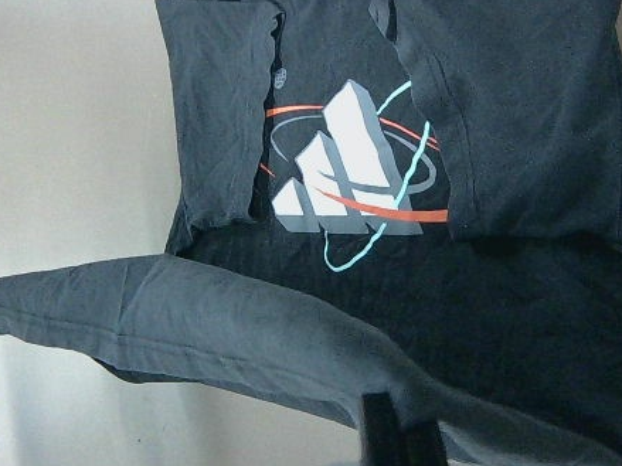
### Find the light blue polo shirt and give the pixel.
I can't spot any light blue polo shirt.

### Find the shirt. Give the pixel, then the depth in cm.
<459, 140>, 39.2 cm

